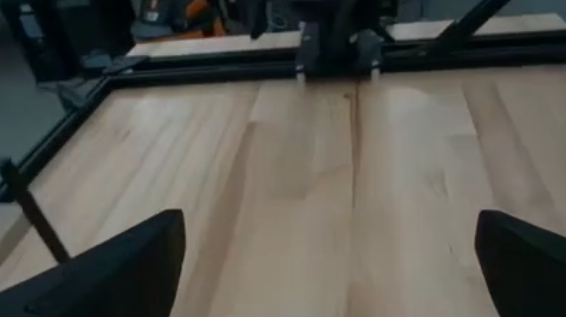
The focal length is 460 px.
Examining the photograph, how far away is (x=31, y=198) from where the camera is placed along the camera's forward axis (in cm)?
28.0

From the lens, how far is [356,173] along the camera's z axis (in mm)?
492

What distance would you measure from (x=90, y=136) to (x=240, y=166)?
0.787 ft

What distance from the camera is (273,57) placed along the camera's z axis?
2.393ft

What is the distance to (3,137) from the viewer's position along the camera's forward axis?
2482 millimetres

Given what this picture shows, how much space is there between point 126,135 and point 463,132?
1.407ft

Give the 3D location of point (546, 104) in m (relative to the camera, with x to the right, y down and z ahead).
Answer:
(0.323, -0.067, 0.548)

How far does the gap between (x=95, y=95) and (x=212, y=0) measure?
5.868ft

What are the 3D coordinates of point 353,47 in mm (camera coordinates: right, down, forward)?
(104, -163, 669)

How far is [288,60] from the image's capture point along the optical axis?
71.9cm

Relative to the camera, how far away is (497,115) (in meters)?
0.54

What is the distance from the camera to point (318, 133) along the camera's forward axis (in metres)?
0.56

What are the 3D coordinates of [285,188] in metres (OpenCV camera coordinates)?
(0.003, 0.032, 0.489)

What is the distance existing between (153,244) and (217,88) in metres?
0.63

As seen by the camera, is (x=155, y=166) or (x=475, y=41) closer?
(x=155, y=166)

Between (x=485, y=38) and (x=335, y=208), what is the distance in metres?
0.40

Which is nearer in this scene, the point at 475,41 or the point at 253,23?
the point at 253,23

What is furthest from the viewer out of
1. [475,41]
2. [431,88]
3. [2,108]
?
[2,108]

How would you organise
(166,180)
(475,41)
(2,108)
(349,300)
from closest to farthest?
(349,300)
(166,180)
(475,41)
(2,108)

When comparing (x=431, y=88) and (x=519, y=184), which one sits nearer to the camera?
(x=519, y=184)

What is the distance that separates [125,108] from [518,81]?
556 millimetres

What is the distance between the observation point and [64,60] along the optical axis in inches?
115.58

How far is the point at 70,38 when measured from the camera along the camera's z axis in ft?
9.40
